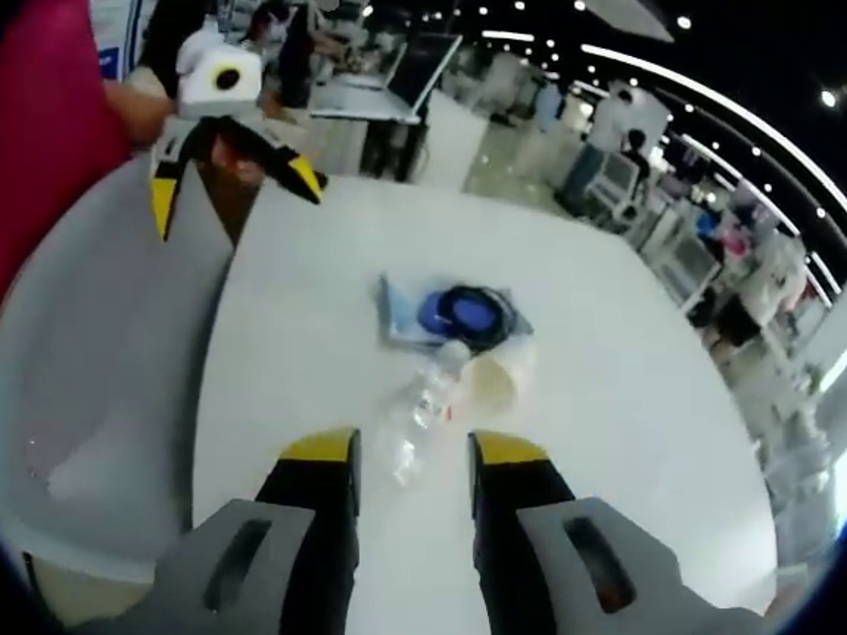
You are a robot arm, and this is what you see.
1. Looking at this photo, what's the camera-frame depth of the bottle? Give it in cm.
24.6 centimeters
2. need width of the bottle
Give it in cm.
4.3 centimeters
